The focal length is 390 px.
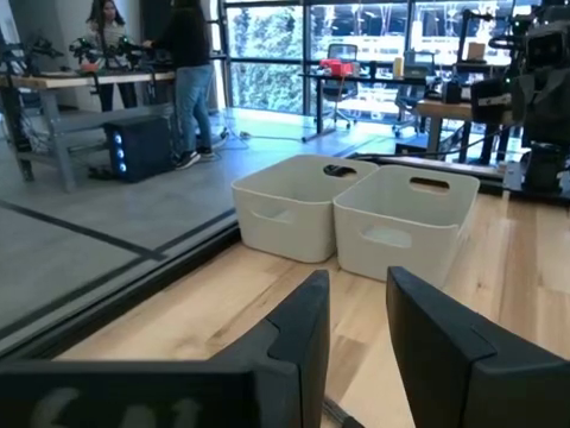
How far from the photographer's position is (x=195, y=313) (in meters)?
0.382

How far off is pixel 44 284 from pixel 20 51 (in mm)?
2188

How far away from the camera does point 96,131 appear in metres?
3.955

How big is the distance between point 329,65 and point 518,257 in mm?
3545

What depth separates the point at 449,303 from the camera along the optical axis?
7.7cm

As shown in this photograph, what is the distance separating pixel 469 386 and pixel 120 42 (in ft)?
13.180

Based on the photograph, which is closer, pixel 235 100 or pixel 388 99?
pixel 388 99

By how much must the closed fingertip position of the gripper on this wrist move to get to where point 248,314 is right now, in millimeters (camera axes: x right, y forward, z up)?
(-55, 271, -78)

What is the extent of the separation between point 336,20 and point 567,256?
397.7cm

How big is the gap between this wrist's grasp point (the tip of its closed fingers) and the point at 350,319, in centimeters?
27.2

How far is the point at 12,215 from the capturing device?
286.3 centimetres

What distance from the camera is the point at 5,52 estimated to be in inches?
120.78

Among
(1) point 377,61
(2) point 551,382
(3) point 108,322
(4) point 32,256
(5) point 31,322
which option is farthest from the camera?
(1) point 377,61

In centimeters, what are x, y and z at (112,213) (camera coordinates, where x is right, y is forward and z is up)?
(-123.6, 289.4, 0.3)

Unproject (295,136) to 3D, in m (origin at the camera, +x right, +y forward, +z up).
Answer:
(0.135, 4.727, 0.949)

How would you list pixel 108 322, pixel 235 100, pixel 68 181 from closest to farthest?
pixel 108 322
pixel 68 181
pixel 235 100

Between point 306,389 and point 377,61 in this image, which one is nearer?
point 306,389

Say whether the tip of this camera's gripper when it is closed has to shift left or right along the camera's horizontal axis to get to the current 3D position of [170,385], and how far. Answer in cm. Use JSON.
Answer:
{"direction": "left", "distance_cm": 3.1}

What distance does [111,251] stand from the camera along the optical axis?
7.680 feet

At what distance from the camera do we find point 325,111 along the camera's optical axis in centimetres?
421.6

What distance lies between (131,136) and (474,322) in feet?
12.019

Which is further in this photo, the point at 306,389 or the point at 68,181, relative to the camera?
the point at 68,181

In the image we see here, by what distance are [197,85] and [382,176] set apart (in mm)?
3297

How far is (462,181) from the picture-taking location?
0.507 metres

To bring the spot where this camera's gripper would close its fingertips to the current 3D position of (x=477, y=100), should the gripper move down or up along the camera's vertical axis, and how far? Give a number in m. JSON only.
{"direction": "up", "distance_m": 0.184}

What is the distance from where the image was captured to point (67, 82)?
9.611 ft

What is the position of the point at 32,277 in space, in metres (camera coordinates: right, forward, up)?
(-1.292, 2.093, -0.328)
